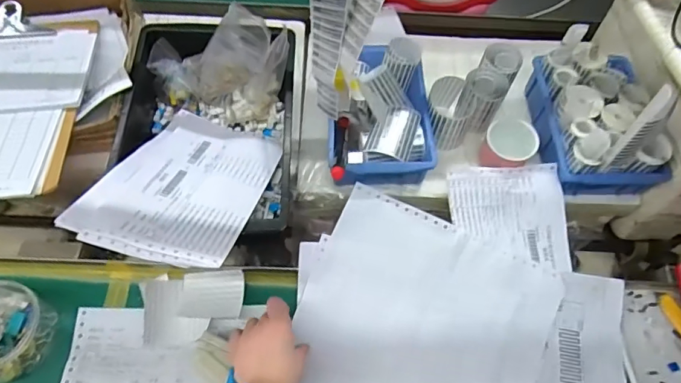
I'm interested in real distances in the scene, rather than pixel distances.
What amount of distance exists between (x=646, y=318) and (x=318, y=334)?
0.39m

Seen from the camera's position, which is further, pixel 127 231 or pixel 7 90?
pixel 7 90

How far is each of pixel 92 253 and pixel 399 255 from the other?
0.43m

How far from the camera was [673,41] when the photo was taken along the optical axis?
464 mm

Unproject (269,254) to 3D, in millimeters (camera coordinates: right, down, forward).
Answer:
(-99, 88, 659)

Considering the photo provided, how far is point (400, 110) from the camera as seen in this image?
0.59m

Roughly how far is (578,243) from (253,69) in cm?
50.4

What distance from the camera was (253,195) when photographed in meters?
0.53

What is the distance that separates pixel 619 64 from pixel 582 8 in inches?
5.57

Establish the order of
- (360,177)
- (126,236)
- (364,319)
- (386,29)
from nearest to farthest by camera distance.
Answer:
(126,236)
(364,319)
(360,177)
(386,29)

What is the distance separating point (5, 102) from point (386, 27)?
1.765ft

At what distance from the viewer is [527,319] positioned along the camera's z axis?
1.803ft

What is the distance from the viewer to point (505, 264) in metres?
0.56

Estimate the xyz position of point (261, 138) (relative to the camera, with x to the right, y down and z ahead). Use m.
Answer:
(-0.105, -0.070, 0.620)

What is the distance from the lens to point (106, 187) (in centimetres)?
49.2

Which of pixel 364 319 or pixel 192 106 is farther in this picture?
pixel 192 106

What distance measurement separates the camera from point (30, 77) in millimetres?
580

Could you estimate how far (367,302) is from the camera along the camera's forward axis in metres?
0.54

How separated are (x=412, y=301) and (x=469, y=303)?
2.69 inches

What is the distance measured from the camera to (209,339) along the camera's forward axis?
52.4cm

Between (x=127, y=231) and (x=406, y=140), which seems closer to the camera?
(x=127, y=231)

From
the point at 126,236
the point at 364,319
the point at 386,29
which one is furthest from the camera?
the point at 386,29

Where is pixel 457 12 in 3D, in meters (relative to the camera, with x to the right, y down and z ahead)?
(0.198, -0.301, 0.792)
